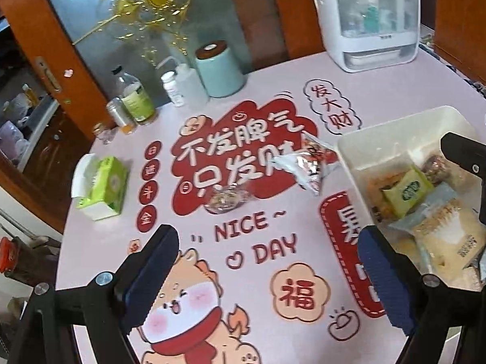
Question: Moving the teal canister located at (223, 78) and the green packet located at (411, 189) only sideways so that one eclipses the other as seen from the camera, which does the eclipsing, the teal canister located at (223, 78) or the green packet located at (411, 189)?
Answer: the green packet

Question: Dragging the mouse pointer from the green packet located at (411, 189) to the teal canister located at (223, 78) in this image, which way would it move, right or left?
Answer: left

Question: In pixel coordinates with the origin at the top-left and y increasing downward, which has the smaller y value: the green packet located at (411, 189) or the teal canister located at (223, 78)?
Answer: the teal canister

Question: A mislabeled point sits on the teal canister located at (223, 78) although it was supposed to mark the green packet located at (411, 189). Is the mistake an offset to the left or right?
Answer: left

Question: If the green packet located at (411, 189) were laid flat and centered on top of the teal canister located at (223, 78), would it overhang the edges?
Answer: no

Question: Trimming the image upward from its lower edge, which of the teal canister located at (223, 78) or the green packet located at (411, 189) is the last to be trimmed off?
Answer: the teal canister

